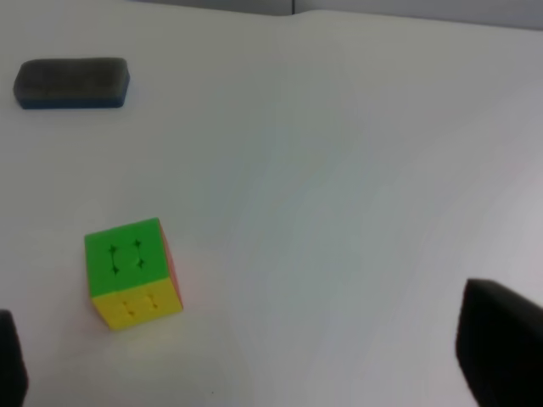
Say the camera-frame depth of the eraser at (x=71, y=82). The distance between the lens and the eraser at (x=71, y=82) is 543 millimetres.
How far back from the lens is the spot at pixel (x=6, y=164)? The range from the camera to the spot at pixel (x=6, y=164) is 492 millimetres.
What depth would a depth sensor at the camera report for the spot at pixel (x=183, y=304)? Measured from the camera, the spot at pixel (x=183, y=304) is 400 millimetres away.
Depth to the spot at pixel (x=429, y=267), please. From the lens, the spot at pixel (x=429, y=267) is about 417 millimetres away.
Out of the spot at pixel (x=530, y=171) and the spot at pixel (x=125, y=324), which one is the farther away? Comparing how far the spot at pixel (x=530, y=171) and the spot at pixel (x=125, y=324) are from the camera, the farther is the spot at pixel (x=530, y=171).
